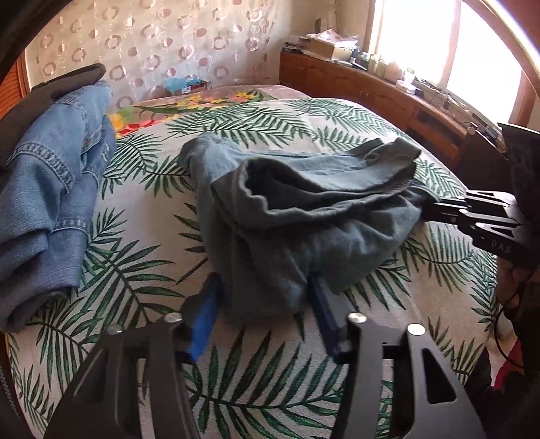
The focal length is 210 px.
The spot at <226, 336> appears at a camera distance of 107 mm.
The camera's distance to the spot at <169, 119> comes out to 860 mm.
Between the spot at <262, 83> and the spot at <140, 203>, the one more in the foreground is the spot at <140, 203>.
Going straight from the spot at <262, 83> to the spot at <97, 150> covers 2091 mm.
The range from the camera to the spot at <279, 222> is 104 mm.
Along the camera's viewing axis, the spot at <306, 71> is 1447 mm out.
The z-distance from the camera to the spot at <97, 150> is 162 mm.
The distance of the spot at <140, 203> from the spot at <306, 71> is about 1941 mm.
